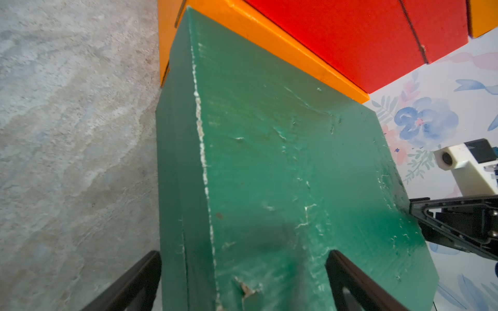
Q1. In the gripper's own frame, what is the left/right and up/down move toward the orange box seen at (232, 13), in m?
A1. 0.011 m left, 0.123 m up

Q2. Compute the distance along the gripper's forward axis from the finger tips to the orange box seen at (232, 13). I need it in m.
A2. Around 0.116 m

